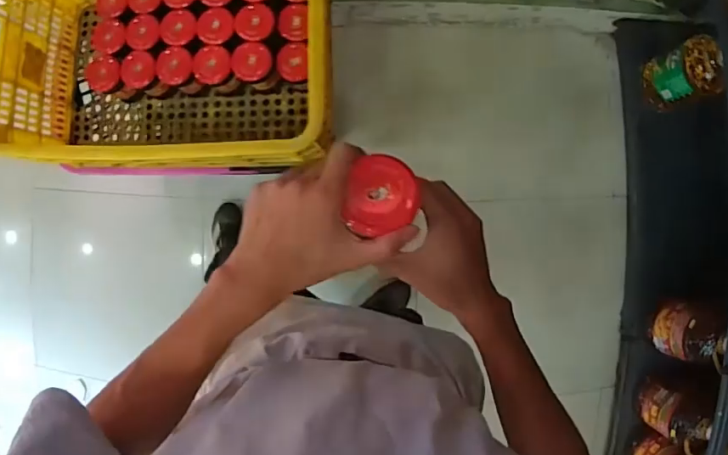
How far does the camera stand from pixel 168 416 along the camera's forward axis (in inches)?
15.30

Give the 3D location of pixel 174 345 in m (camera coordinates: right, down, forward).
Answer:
(-0.140, 0.095, 0.373)

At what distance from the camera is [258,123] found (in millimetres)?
924

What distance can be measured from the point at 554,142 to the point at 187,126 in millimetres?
1005

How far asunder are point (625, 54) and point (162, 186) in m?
1.430

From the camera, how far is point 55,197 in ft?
4.736

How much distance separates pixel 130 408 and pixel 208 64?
1.936 feet

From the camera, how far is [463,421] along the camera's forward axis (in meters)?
0.394

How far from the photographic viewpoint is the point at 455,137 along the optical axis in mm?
1465

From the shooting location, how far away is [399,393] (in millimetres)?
395

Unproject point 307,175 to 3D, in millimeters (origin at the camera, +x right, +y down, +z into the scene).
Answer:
(-43, -39, 395)

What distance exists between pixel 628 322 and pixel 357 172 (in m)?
1.231

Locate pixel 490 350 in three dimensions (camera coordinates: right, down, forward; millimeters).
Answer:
(112, 112, 448)

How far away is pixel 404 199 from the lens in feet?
1.325

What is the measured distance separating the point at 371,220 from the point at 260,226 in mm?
85

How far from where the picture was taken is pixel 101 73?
0.781m

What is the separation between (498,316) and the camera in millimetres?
458
